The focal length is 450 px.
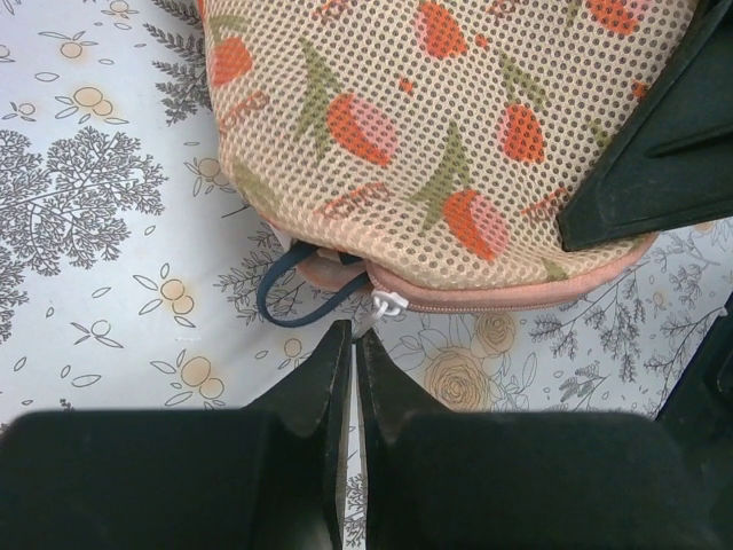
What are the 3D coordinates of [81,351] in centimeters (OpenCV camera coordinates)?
(-11.0, 2.9, 17.7)

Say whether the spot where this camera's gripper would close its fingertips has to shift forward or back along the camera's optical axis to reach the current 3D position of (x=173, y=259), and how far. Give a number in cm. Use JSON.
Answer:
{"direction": "forward", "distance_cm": 4.8}

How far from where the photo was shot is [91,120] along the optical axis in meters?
0.198

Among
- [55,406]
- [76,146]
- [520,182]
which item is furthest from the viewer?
[76,146]

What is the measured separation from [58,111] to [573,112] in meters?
0.208

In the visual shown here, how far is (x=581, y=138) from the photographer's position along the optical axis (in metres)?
0.145

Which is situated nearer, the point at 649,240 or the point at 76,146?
the point at 649,240

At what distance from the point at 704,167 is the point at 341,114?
0.363 feet

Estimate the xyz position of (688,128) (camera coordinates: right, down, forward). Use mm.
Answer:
(100, -45, 134)

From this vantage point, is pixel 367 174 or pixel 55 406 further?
pixel 55 406

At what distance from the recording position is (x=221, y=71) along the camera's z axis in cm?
14.2

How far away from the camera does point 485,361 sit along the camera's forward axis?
24.2cm

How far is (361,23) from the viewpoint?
143 millimetres

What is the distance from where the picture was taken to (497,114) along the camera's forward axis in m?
0.145

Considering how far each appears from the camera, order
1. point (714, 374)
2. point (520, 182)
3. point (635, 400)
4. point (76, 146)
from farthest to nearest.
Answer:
1. point (714, 374)
2. point (635, 400)
3. point (76, 146)
4. point (520, 182)

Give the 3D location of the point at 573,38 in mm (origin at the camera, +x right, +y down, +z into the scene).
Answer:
(72, -80, 147)

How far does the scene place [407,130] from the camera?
0.453 feet

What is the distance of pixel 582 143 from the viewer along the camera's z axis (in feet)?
0.474

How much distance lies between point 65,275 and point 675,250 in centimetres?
37.4

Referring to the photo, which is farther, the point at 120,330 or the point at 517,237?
the point at 120,330

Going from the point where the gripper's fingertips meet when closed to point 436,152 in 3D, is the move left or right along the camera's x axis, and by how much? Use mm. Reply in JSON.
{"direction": "right", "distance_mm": 26}

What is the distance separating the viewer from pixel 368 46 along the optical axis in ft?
0.467

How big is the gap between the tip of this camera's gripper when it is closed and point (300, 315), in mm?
67

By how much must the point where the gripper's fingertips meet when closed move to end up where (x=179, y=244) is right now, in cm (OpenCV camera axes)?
(-7.8, -3.3, 5.0)

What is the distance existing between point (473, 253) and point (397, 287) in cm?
2.4

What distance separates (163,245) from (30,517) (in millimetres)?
182
